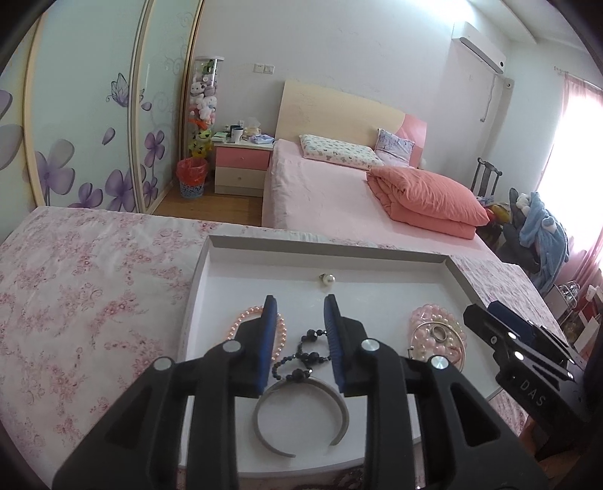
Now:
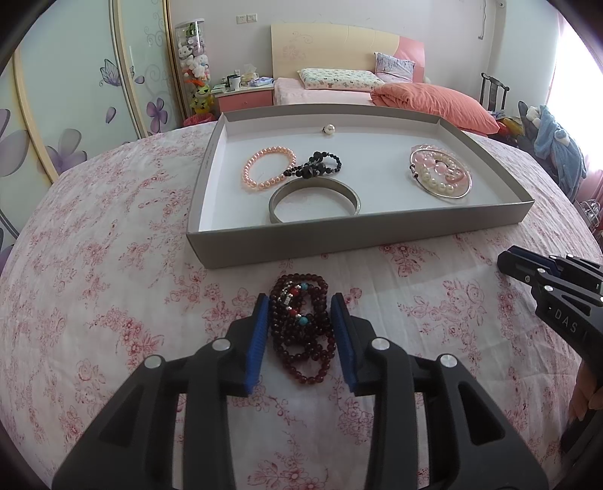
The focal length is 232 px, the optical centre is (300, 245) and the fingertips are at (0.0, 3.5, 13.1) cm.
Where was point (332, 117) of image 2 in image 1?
[332, 260]
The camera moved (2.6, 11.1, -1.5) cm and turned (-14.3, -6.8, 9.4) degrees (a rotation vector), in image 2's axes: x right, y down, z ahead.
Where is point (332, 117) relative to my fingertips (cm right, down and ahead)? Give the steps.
Match in image 1: (332, 260)
Lens distortion: too large to triangulate
Estimated depth ≈ 26.8 cm
Right of the camera ≈ 4.1 cm
Down from the camera ≈ -16.9 cm
Offset = (right, down, depth) - fingertips = (4.1, -16.9, 26.8) - (0.0, 3.5, 13.1) = (4.1, -20.4, 13.7) cm
Between the fingers? no
